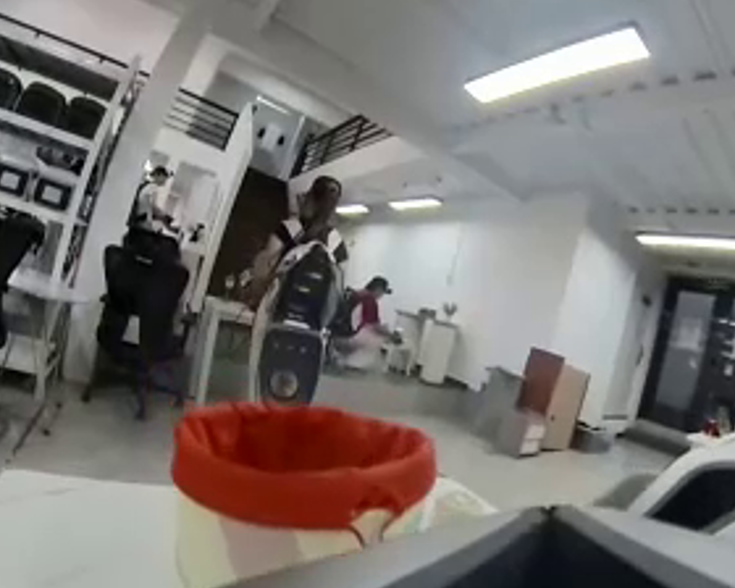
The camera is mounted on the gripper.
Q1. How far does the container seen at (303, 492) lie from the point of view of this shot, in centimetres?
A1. 21.1 centimetres

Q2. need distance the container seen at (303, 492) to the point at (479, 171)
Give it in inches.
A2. 166.8 inches

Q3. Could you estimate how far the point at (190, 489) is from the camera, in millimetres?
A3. 230 millimetres

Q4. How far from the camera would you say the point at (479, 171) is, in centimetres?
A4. 403.5 centimetres

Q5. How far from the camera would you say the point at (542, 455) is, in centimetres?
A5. 332.7 centimetres

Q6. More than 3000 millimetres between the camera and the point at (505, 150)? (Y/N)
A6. Y

